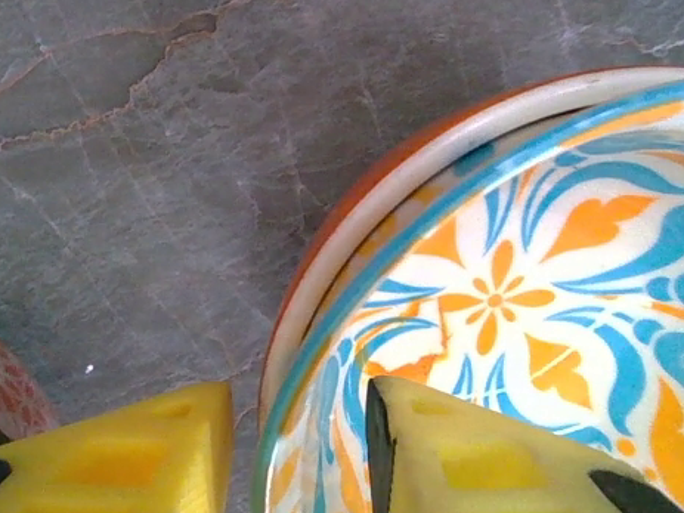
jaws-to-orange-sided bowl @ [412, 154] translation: Right 1.6 centimeters / up 4.2 centimeters / forward 0.5 centimeters
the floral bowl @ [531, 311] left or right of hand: Right
